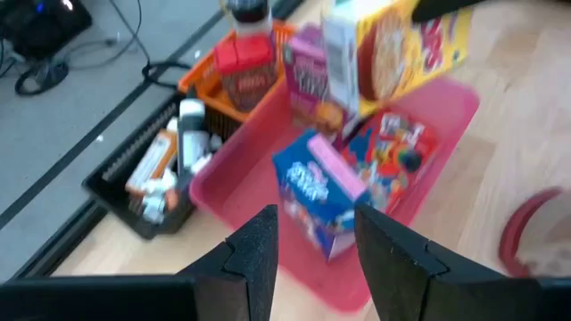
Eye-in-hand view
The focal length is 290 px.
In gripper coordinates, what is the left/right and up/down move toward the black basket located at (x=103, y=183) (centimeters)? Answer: The in-plane displacement from the gripper axis to the black basket located at (x=103, y=183) amounts to 21.3 centimeters to the left and 7.2 centimeters down.
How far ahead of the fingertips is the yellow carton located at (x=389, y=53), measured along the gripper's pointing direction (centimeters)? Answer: The yellow carton located at (x=389, y=53) is 11.4 centimeters ahead.
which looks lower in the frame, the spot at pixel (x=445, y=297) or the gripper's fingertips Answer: The spot at pixel (x=445, y=297) is lower in the frame.
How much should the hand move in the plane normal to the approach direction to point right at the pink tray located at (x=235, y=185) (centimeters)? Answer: The in-plane displacement from the gripper axis to the pink tray located at (x=235, y=185) amounts to 7.1 centimeters to the left and 8.2 centimeters down.
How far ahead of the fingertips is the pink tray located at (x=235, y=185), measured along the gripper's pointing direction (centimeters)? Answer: The pink tray located at (x=235, y=185) is 20.6 centimeters ahead.
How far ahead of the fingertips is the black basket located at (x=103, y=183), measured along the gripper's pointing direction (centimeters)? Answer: The black basket located at (x=103, y=183) is 19.1 centimeters ahead.
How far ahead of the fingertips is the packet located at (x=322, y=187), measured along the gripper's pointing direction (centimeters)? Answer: The packet located at (x=322, y=187) is 8.6 centimeters ahead.
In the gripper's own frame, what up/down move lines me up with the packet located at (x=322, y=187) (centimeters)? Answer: The up/down offset of the packet located at (x=322, y=187) from the tool axis, in the tool frame, is 2.9 centimeters down.
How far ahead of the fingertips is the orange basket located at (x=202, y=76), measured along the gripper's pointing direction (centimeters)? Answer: The orange basket located at (x=202, y=76) is 28.9 centimeters ahead.
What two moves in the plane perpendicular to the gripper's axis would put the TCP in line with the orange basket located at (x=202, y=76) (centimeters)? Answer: To center the orange basket located at (x=202, y=76) on the tool axis, the gripper moves 12.0 centimeters to the left and 3.4 centimeters up.
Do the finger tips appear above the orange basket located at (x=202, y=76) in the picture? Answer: No.
